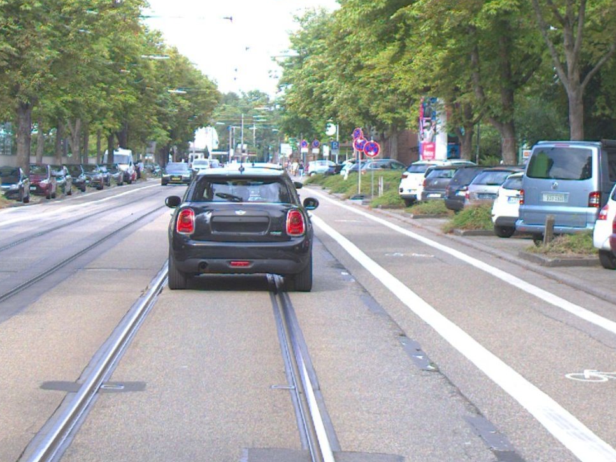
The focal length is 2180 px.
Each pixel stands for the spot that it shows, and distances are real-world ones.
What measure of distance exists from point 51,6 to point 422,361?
59.7 m

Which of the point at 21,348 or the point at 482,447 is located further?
the point at 21,348

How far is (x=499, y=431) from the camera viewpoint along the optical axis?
12.8m

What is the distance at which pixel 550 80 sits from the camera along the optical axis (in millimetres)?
68136

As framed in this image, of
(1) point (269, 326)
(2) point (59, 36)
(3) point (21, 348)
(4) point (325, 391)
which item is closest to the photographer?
(4) point (325, 391)

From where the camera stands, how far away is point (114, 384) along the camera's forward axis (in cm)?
1500

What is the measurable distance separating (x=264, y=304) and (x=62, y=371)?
7.21 meters

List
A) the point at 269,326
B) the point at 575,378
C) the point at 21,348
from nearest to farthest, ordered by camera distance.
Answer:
the point at 575,378, the point at 21,348, the point at 269,326

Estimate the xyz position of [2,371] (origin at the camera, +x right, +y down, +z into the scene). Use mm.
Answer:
(-2172, 994, 15471)

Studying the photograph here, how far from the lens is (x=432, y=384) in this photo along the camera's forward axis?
15.4 meters

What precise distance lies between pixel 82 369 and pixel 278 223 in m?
9.11

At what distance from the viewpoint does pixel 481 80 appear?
64222mm

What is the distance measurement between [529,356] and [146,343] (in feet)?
10.3

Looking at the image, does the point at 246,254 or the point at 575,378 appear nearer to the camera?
the point at 575,378

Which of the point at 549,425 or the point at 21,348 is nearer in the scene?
the point at 549,425

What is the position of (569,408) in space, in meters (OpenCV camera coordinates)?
(1.67, 1.13, 14.08)

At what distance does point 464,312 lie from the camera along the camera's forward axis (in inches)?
902

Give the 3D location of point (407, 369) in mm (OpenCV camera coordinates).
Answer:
(745, 1027, 16444)

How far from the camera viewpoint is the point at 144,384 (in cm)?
1486

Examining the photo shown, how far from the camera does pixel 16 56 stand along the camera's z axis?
236 ft

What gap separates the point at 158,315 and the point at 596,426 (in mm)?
9080

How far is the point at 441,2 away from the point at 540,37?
9.63ft

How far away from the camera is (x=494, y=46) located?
2530 inches
